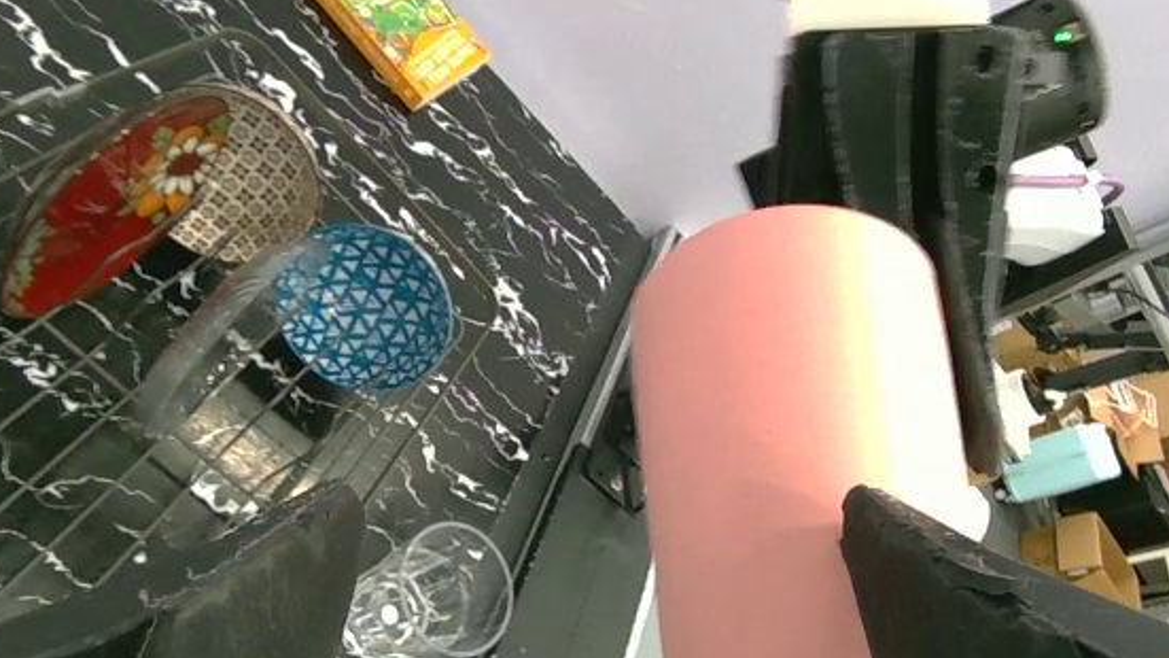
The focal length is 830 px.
To move the plate @ (370, 315) closer to the middle of the picture, which way would it have to go, right or left?

right

To tow the rack @ (54, 485) toward the nearer side edge of the picture, do you pull it left?

yes

Scanning the photo from its left edge to its right, does the centre come before or after the rack @ (54, 485)?

after

